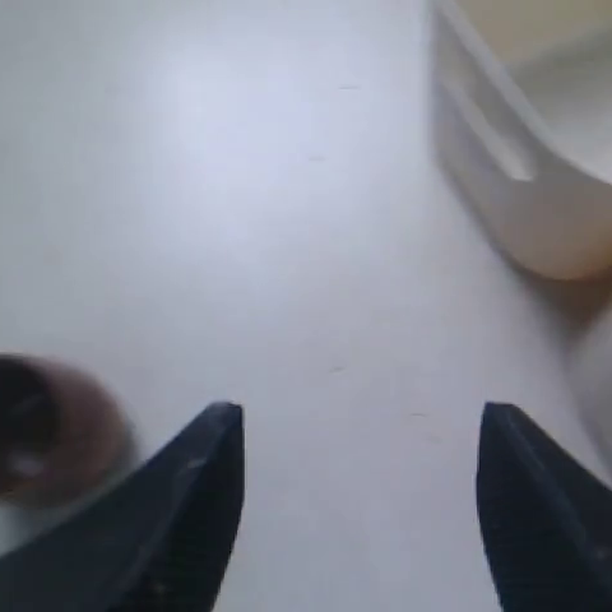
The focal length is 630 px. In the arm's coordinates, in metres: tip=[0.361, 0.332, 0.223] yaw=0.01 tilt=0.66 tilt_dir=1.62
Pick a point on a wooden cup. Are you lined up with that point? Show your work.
Wooden cup: pixel (32, 422)
Spot straight below the gripper: (369, 467)
Error right in the picture ≈ -0.182 m
Error up in the picture ≈ 0.022 m
Picture right, in the arm's axes = (cos(yaw), sin(yaw)) = (cos(0.01), sin(0.01)) = (1.000, 0.010)
Picture up, in the arm's axes = (-sin(yaw), cos(yaw)) = (-0.010, 1.000)
Move = error right · picture right + error up · picture up = -0.182 · (1.000, 0.010) + 0.022 · (-0.010, 1.000) = (-0.182, 0.020) m
Target = tip + move = (0.361, 0.332) + (-0.182, 0.020) = (0.179, 0.352) m
Distance to move = √((-0.182)² + 0.020²) = 0.183 m
Lined up (within 0.02 m)? 0.183 ≥ 0.02, so no
